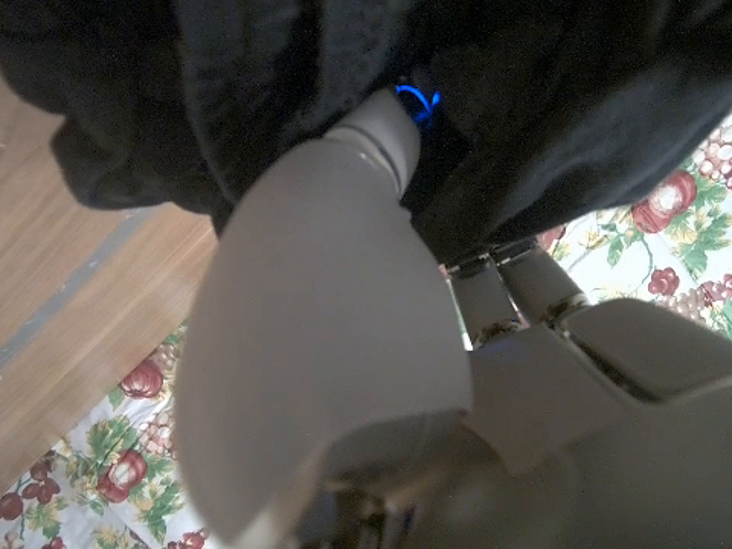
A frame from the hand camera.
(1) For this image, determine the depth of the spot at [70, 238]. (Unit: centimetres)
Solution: 21.8 cm.
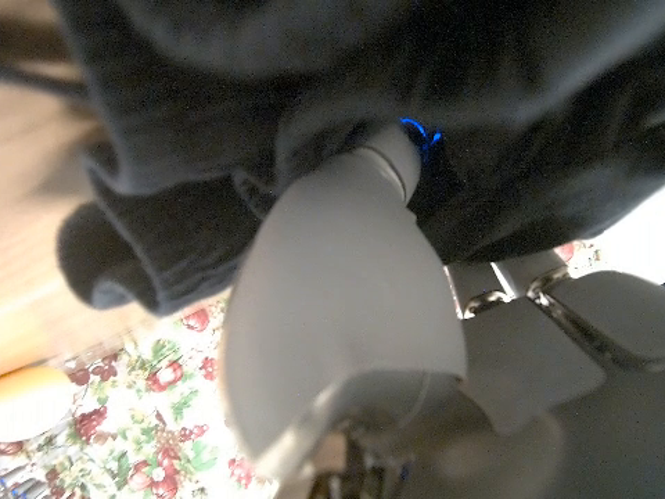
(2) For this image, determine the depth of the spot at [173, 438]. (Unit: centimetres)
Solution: 80.7 cm.
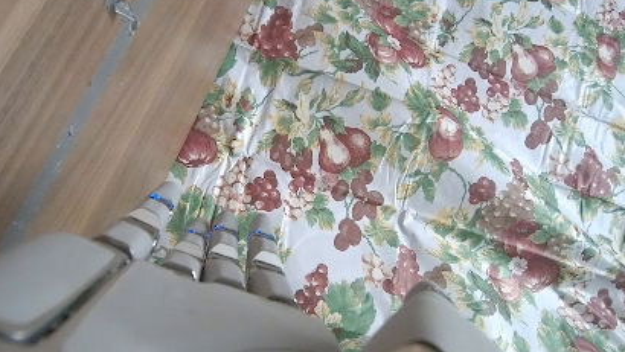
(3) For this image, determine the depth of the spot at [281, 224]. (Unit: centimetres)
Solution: 50.0 cm.
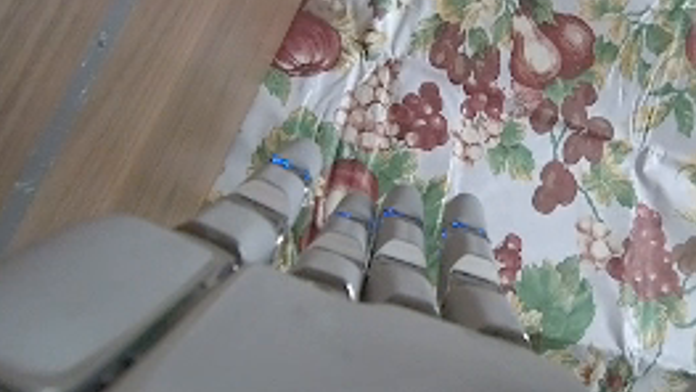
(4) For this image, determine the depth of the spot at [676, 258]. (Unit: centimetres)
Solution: 53.2 cm.
